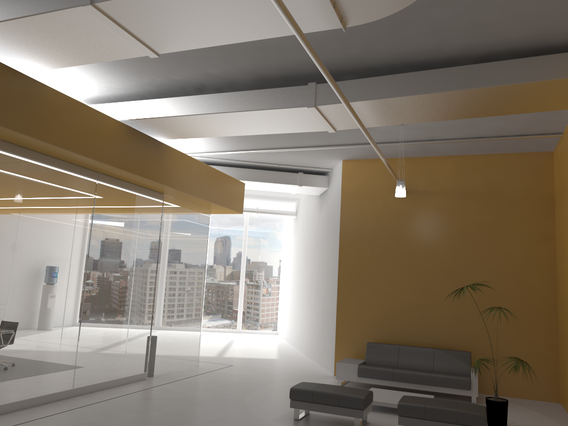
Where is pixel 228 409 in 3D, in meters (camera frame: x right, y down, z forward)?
(-0.77, 2.73, 6.84)

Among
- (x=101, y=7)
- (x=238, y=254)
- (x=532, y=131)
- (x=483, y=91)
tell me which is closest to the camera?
(x=101, y=7)

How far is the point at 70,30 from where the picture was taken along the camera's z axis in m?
4.88

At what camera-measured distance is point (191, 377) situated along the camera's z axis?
896 centimetres

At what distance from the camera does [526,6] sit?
15.5 feet

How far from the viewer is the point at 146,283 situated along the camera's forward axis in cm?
858

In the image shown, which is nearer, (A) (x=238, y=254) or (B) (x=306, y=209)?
(B) (x=306, y=209)

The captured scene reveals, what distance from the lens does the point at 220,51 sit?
19.6ft

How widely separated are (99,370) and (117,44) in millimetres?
4916

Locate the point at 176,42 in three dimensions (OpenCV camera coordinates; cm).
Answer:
(-109, -173, 499)

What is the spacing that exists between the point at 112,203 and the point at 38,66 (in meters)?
2.57

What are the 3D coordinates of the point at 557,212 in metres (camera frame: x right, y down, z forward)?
(4.84, 0.00, 8.70)

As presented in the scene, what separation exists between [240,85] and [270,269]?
11.9 metres

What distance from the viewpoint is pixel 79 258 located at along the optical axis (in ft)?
23.4

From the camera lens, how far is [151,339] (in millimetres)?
8712

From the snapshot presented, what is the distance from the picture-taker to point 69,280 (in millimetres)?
6974

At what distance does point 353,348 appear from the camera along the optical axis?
991 cm

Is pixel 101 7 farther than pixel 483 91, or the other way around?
pixel 483 91

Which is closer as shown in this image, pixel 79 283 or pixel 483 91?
pixel 483 91

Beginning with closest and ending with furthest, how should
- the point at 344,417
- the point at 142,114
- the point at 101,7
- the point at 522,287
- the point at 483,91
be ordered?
the point at 101,7, the point at 483,91, the point at 344,417, the point at 142,114, the point at 522,287

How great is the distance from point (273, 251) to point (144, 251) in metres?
9.96

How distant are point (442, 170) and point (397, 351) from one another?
12.0ft

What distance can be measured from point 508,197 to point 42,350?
8247 millimetres
